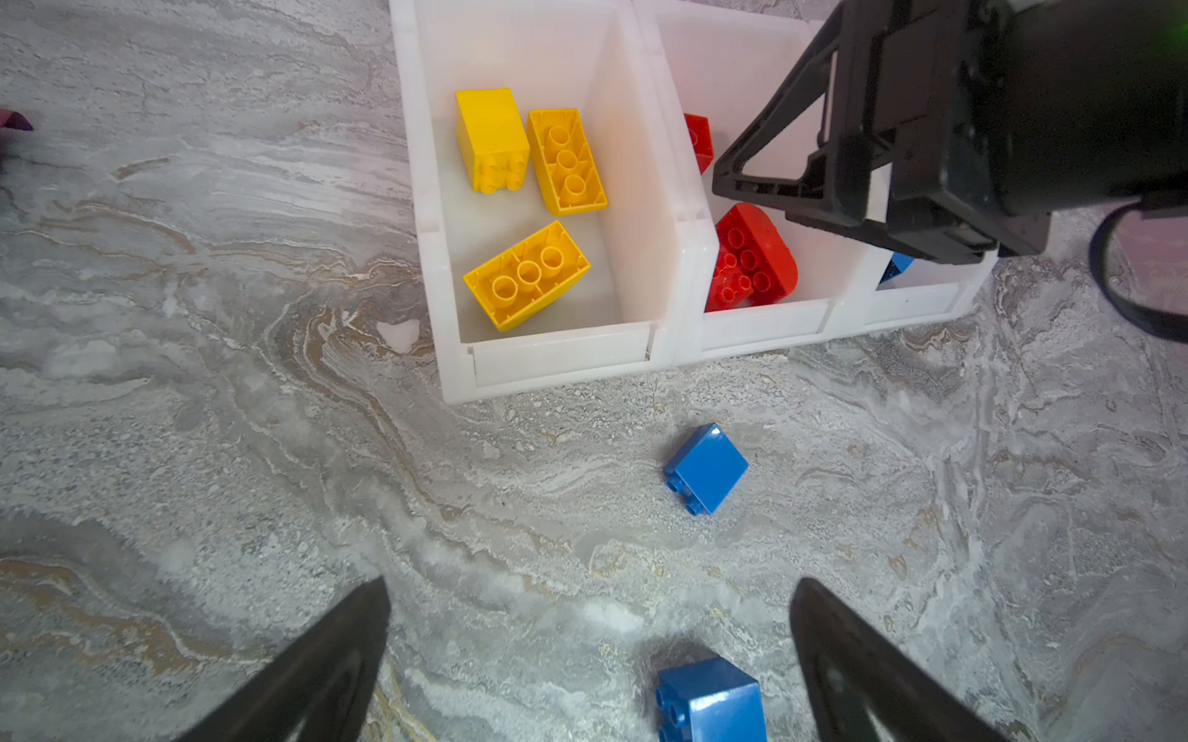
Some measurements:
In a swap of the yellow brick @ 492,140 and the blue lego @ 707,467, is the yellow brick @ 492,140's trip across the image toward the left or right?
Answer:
right
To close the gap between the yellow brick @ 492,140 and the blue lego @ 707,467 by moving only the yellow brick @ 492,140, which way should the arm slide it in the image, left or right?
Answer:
right
